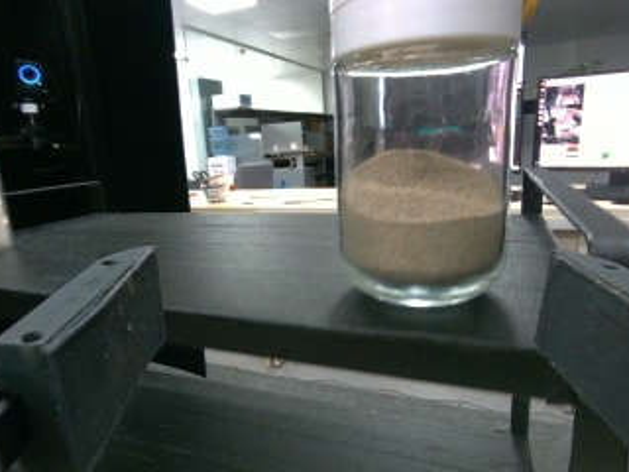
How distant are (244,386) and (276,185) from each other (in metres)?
3.13

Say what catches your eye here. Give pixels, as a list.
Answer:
- white lid (425, 20)

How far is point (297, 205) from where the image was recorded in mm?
1719

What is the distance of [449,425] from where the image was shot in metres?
0.57

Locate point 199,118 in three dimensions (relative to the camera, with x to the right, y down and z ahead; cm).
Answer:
(-112.0, -114.0, 414.4)

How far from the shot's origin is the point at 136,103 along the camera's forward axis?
1283 mm

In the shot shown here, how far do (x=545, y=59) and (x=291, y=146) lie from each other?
8.373 feet

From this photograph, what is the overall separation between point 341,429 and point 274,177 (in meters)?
3.07

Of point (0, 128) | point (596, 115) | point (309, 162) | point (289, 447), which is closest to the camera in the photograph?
point (289, 447)

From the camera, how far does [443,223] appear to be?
0.15 meters

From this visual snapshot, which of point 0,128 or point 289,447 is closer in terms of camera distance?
point 289,447

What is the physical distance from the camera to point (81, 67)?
1.23 m

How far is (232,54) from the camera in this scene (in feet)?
14.82

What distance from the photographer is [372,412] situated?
612mm

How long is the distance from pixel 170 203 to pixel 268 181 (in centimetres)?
205.6

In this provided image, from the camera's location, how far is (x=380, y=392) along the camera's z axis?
0.67 m

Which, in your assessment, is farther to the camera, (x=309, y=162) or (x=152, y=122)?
(x=309, y=162)

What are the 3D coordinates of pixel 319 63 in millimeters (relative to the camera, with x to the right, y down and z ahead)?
(54, -1922, 4770)
